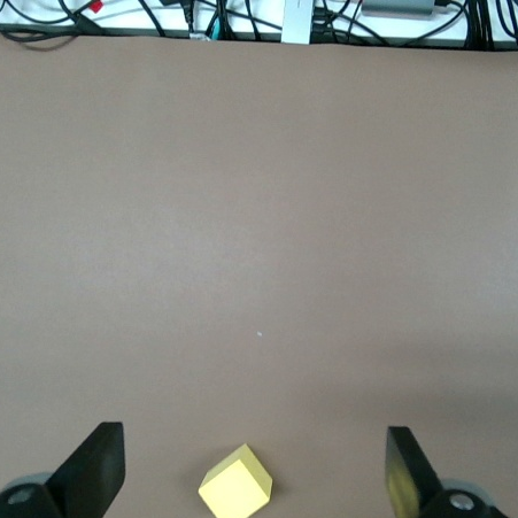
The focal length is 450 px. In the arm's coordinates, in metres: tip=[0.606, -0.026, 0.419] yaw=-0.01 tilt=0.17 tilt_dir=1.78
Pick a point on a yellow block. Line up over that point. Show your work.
Yellow block: at (236, 488)
Going straight down, the gripper lands at: (289, 352)
Offset right in the picture ≈ -0.063 m
Offset up in the picture ≈ -0.156 m
Picture right, in the arm's axes = (cos(yaw), sin(yaw)) = (cos(-0.01), sin(-0.01)) = (1.000, -0.010)
Picture up, in the arm's axes = (-sin(yaw), cos(yaw)) = (0.010, 1.000)
Move = offset right × picture right + offset up × picture up = -0.063 × (1.000, -0.010) + (-0.156) × (0.010, 1.000) = (-0.065, -0.155) m
Goal = tip + move = (0.606, -0.026) + (-0.065, -0.155) = (0.541, -0.181) m
Length of the move = √((-0.065)² + (-0.155)²) = 0.168 m
Already lined up (within 0.02 m)? 0.168 ≥ 0.02, so no
